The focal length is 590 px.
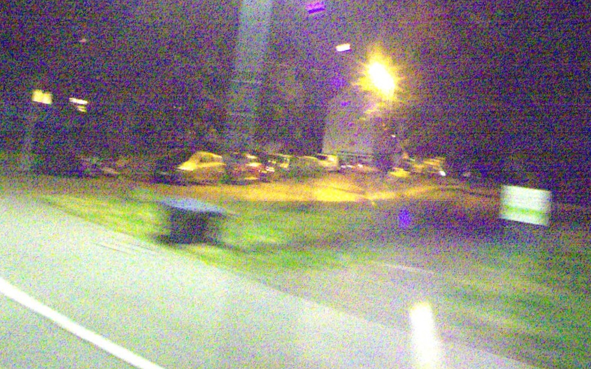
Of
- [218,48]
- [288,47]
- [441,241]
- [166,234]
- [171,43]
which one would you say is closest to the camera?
[166,234]

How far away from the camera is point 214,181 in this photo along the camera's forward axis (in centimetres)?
2778

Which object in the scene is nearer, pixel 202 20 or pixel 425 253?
pixel 425 253

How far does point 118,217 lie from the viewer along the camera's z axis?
11.6 metres

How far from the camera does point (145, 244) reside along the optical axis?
947 centimetres

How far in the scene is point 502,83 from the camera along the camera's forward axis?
39008 millimetres

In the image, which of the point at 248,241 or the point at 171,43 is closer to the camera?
the point at 248,241

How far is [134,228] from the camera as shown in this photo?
10.6 meters

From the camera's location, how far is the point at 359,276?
860cm

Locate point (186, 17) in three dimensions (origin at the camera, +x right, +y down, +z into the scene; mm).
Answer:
(-5536, -8310, 31363)

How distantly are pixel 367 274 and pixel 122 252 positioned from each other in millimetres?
3456

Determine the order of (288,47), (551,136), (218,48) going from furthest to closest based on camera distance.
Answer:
(288,47)
(218,48)
(551,136)

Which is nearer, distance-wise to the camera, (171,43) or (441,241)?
(441,241)

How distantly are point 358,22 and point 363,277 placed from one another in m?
5.35

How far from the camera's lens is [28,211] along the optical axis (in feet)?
38.0

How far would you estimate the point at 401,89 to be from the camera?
45.3m

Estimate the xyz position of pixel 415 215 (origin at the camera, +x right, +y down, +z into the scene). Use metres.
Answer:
(3.33, 0.82, 16.10)

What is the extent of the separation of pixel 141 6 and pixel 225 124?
17.6m

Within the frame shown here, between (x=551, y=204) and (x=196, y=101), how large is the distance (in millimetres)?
19171

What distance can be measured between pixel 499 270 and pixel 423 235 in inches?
138

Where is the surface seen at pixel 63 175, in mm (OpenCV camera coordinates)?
(-8341, -344, 22718)

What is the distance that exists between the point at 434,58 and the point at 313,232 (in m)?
27.9

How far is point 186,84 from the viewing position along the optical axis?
31730 millimetres
